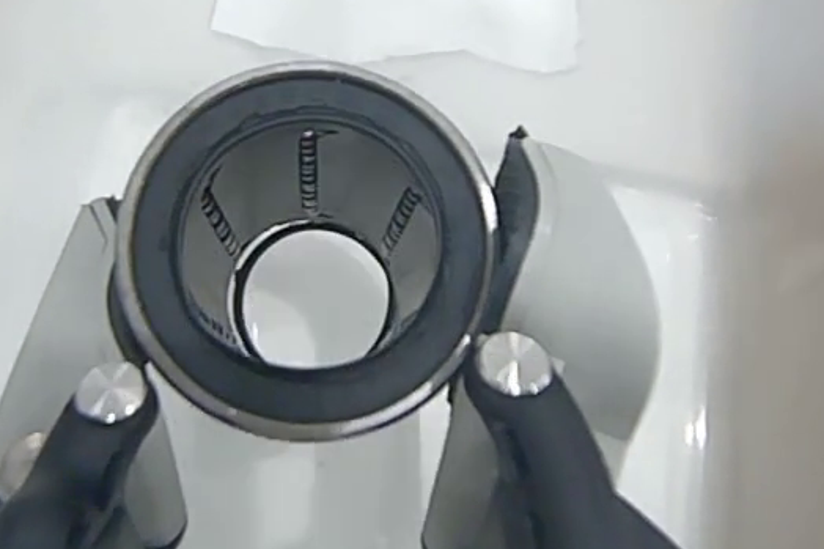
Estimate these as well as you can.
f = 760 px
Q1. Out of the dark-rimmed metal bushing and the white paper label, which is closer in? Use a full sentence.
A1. Looking at the dark-rimmed metal bushing and the white paper label, the camera sits closer to the dark-rimmed metal bushing.

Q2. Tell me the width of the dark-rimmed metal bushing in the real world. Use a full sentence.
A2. The dark-rimmed metal bushing has a width of 51 mm.

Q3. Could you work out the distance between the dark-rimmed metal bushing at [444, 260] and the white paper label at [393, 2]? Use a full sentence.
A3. In the real scene, the dark-rimmed metal bushing and the white paper label are separated by 71 mm, point to point.

